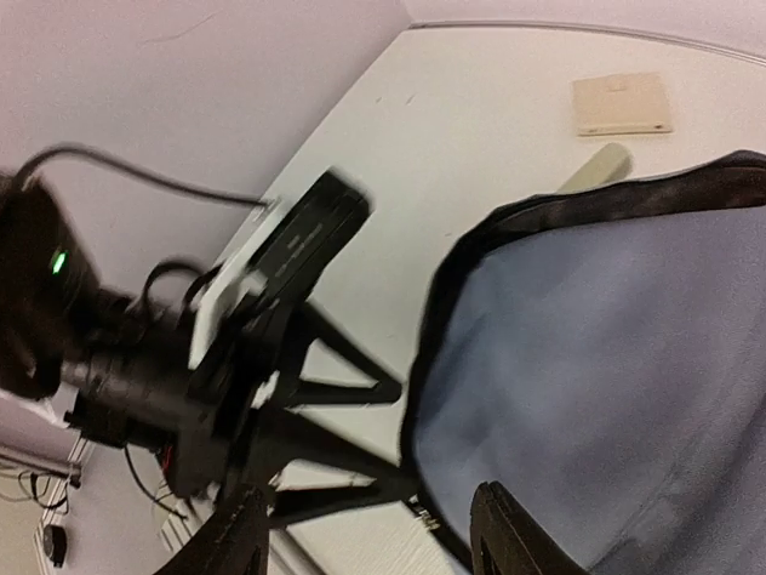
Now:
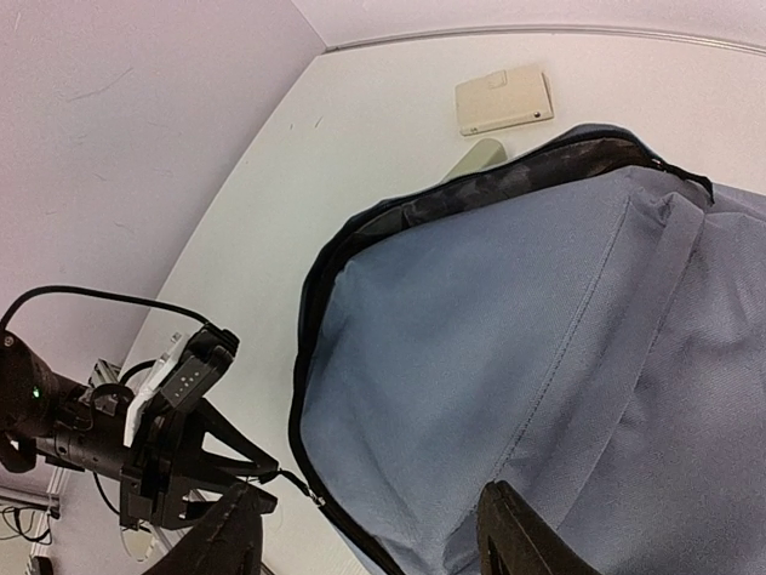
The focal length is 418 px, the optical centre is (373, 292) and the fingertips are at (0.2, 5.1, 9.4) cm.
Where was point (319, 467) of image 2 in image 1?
[433, 485]
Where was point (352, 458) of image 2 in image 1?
[476, 479]
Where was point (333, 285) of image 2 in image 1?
[465, 281]
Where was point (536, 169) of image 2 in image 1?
[692, 188]
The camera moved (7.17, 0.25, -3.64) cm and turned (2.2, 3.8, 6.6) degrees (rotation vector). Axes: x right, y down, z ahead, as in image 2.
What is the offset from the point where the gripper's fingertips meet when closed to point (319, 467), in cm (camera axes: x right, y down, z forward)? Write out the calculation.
Match in image 1: (433, 485)
Lens distortion: too large to triangulate
Depth by eye ≈ 26.7 cm
Right of the camera ≈ -3.7 cm
Down from the camera ≈ 12.0 cm
Offset = (right, down, depth) - fingertips = (-3.7, 12.0, 26.7) - (0.2, 5.1, 9.4) = (-3.9, 6.9, 17.3) cm
Between the fingers? no
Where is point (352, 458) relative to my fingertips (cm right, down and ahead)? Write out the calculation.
Match in image 1: (476, 479)
Lens distortion: too large to triangulate
Depth by eye ≈ 25.8 cm
Right of the camera ≈ -1.3 cm
Down from the camera ≈ 10.8 cm
Offset = (right, down, depth) - fingertips = (-1.3, 10.8, 25.8) - (0.2, 5.1, 9.4) = (-1.5, 5.7, 16.4) cm
Between the fingers? no
